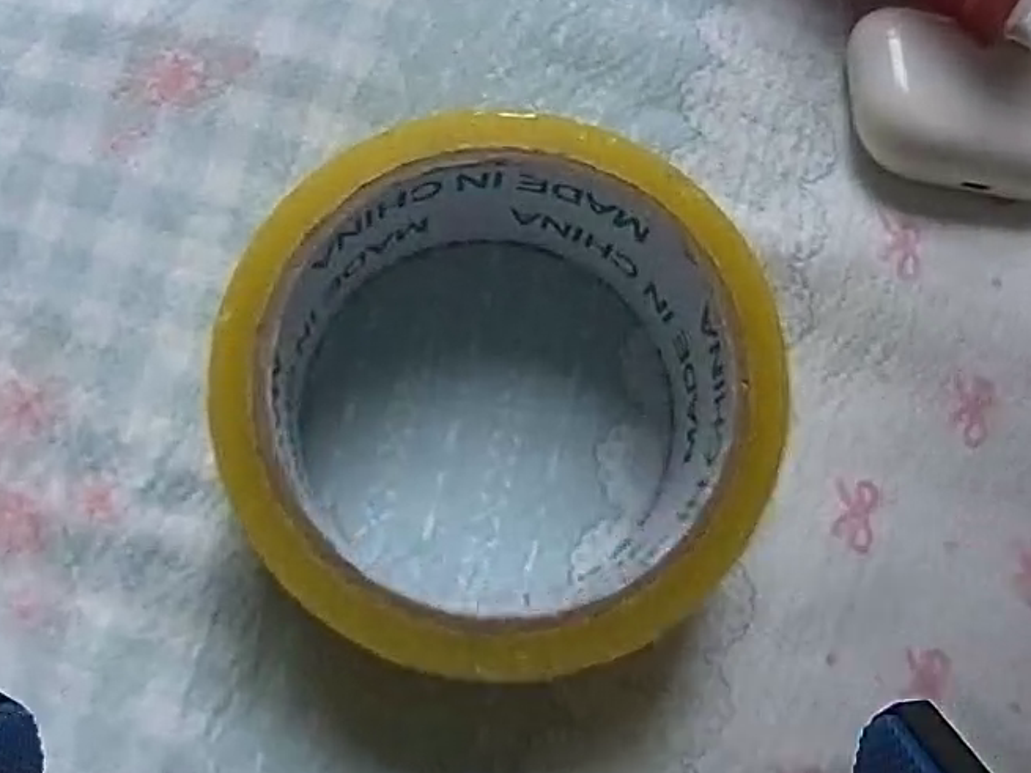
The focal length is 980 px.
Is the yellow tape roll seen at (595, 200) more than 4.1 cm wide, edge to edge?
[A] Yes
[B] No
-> A
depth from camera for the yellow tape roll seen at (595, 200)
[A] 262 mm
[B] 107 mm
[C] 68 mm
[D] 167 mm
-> D
